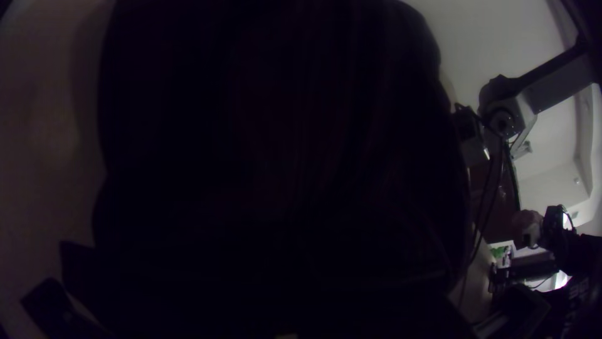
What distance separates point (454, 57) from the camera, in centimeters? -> Approx. 26.2cm
